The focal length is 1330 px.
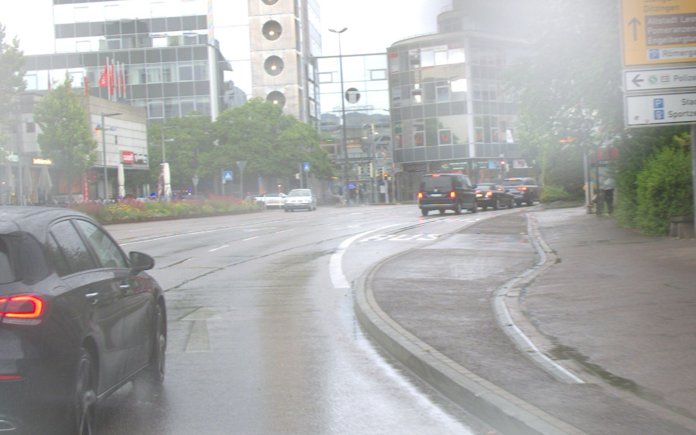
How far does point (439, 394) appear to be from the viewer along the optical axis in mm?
9673

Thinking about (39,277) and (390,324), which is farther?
(390,324)

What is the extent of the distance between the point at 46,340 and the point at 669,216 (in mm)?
26400

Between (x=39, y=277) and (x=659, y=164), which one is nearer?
(x=39, y=277)

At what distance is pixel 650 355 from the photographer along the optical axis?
414 inches

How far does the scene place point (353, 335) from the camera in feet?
44.5

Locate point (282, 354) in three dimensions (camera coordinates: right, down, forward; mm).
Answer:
(-594, 1236, 12160)

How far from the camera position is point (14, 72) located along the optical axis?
2567 inches

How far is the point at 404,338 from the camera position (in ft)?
40.2

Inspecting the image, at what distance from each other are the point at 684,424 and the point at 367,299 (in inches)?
333

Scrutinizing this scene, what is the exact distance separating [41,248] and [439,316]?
23.6 feet

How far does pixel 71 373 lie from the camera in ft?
22.5

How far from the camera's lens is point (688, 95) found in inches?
1086

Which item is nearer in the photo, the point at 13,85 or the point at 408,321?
the point at 408,321

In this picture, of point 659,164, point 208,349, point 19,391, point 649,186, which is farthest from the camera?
point 649,186

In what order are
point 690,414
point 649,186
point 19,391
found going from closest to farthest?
point 19,391 < point 690,414 < point 649,186

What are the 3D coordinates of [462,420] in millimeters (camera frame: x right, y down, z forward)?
(738, 1303, 8618)

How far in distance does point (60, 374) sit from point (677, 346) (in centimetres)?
589

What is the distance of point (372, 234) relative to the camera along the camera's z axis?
3948 centimetres

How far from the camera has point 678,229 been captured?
31339mm

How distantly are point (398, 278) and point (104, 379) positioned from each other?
12940 millimetres

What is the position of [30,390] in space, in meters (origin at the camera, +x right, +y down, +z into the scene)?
(-1.56, 0.84, 6.54)

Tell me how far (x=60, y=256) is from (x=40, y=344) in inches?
17.6
